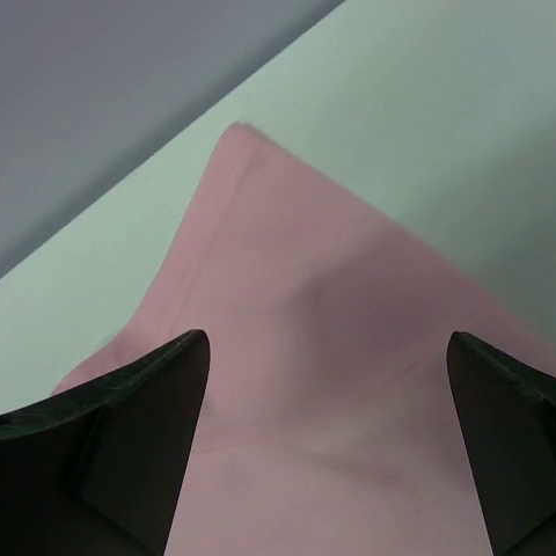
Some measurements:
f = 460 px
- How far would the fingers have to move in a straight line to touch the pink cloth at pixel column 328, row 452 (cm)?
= 6.9
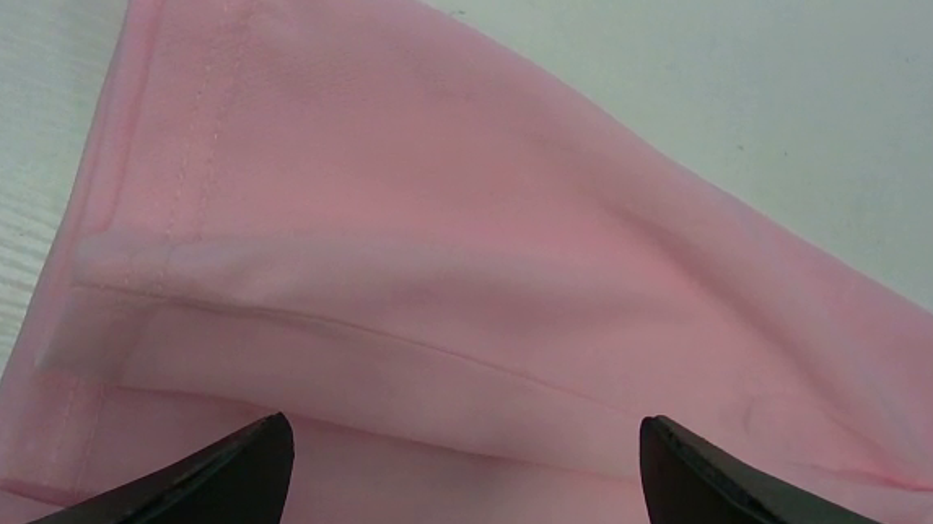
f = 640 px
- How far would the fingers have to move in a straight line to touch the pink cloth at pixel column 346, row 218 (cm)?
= 7.6
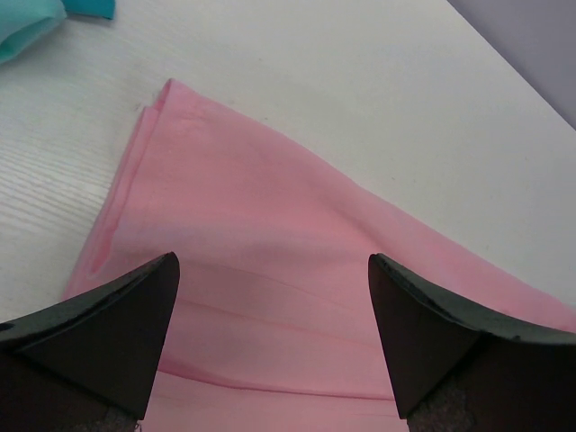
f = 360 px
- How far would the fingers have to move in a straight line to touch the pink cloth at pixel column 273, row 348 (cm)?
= 11.7
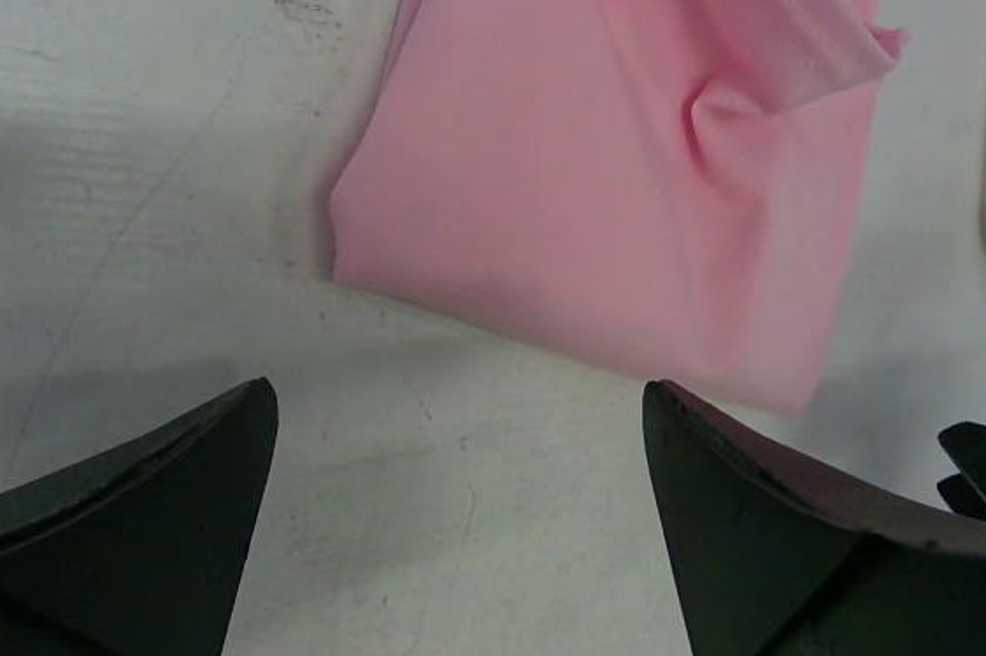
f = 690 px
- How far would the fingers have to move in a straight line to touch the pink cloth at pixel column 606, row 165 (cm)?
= 12.3
